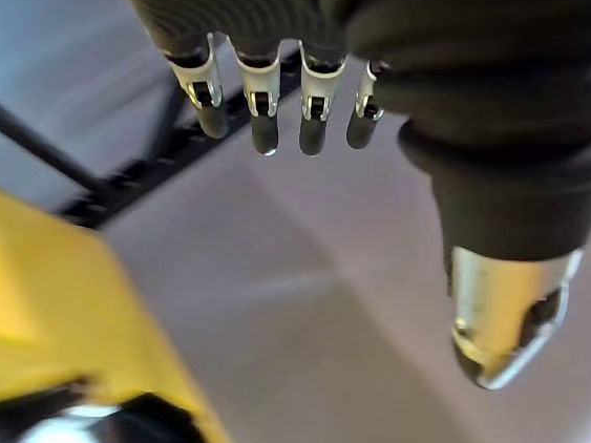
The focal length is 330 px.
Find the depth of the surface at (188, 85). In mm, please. 166 millimetres
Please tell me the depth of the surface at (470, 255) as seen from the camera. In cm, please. 9.1 centimetres
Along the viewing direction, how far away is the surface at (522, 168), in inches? 2.7 inches
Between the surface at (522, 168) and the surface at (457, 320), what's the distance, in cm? 9.5 centimetres
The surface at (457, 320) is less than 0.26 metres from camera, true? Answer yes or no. yes
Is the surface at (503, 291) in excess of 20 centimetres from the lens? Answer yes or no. no
